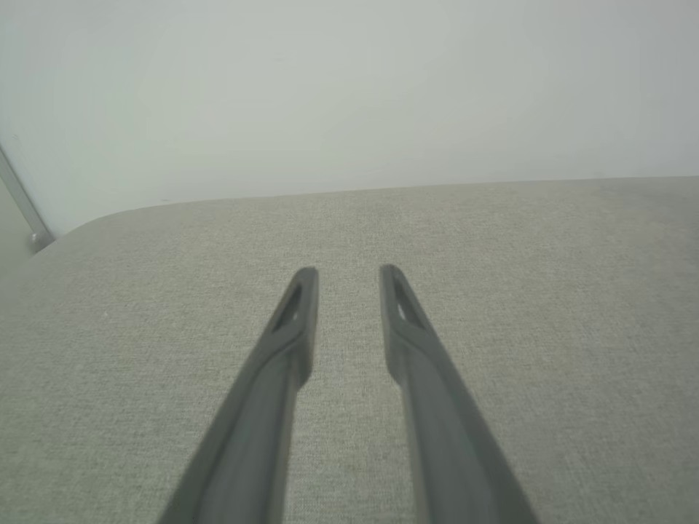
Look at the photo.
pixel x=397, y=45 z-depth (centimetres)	54.1
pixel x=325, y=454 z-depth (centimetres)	19.3
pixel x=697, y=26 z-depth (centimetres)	50.0
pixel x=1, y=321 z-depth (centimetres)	31.4
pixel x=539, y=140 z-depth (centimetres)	61.4
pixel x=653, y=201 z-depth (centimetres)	38.0
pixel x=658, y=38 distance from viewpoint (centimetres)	51.4
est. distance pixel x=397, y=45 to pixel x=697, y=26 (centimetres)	48.6
